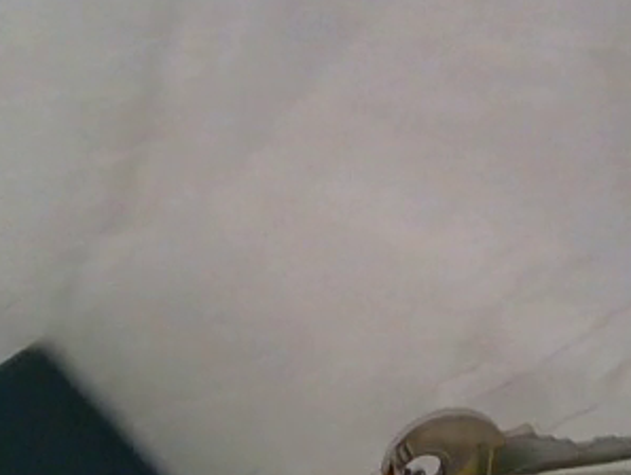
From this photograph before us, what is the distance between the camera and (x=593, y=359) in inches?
7.53

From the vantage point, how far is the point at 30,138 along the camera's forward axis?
0.845 feet

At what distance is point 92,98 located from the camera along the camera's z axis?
0.239 m

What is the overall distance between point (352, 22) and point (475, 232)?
0.056 m

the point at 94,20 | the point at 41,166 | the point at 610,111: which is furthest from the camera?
the point at 41,166

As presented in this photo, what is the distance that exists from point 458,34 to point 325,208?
0.058 m

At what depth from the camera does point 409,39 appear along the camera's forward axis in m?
0.185

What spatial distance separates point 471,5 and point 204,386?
0.473ft

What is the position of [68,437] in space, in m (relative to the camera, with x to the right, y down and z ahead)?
(-0.078, 0.064, 0.273)

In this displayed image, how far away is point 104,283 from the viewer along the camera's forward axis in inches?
10.43

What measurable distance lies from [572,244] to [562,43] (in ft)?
0.148

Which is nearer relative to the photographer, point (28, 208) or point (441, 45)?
point (441, 45)

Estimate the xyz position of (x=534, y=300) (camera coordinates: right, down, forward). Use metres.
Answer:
(0.052, 0.015, 0.193)

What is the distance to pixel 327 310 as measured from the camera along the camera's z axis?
0.740ft

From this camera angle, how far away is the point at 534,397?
203mm

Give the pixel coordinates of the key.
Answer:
(564, 456)

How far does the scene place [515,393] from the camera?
206mm

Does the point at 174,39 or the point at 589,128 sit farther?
the point at 174,39
